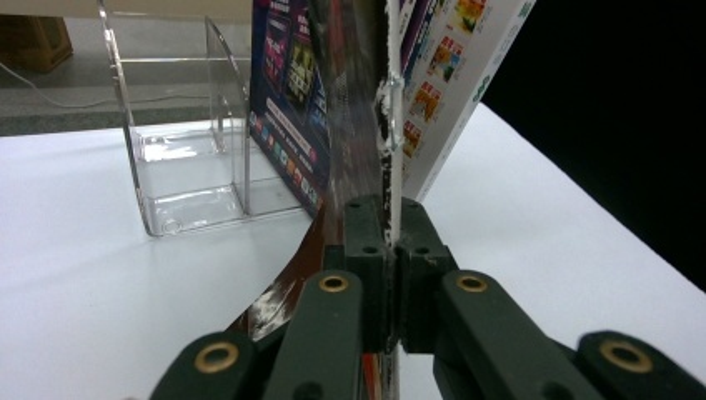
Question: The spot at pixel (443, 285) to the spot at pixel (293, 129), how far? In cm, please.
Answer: Approximately 28.3cm.

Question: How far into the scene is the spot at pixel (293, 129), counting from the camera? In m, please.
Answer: It's about 0.333m away.

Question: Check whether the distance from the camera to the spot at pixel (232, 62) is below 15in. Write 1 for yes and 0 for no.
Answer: 1

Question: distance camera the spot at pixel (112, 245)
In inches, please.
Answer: It's 11.2in away.

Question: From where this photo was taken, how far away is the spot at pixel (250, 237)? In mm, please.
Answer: About 318mm from the camera.

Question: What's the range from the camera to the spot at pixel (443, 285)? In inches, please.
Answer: It's about 2.8in away.

